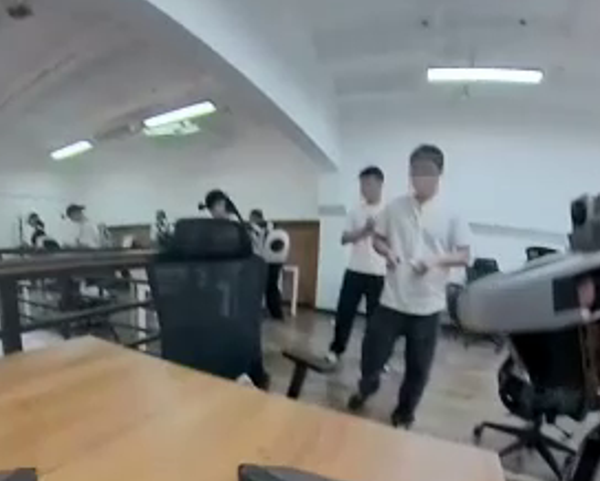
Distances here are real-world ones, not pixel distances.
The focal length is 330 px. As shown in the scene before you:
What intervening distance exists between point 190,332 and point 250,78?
1852mm

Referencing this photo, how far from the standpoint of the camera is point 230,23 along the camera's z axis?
6.975ft

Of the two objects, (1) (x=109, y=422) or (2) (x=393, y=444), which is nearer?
(1) (x=109, y=422)

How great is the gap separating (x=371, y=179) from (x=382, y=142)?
7.231ft

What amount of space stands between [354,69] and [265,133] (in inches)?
68.71

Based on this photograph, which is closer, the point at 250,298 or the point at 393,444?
the point at 393,444

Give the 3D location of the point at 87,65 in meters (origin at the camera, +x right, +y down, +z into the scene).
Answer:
(-2.554, -2.541, 3.740)

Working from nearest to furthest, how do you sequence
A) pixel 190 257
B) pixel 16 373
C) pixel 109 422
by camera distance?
pixel 109 422
pixel 16 373
pixel 190 257

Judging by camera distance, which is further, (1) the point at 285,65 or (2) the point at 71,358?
(1) the point at 285,65

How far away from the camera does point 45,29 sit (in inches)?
115.27

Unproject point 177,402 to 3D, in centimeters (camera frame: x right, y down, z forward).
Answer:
(-20.2, 29.2, 52.8)

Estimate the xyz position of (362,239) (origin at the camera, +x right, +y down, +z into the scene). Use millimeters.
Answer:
(547, -14, 3160)

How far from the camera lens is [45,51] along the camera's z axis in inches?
130.07

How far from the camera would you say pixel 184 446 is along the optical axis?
15.83 inches

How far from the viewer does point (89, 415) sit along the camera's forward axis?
1.345 feet

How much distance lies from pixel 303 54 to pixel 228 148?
2548 millimetres

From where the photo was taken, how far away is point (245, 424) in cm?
50.2

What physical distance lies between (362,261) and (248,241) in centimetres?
200.2

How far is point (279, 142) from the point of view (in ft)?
18.95

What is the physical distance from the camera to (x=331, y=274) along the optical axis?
5.57 meters

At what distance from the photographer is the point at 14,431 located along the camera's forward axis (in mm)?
305

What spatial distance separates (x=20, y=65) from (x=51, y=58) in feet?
1.61

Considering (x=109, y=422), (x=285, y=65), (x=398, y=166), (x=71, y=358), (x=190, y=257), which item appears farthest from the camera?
(x=398, y=166)
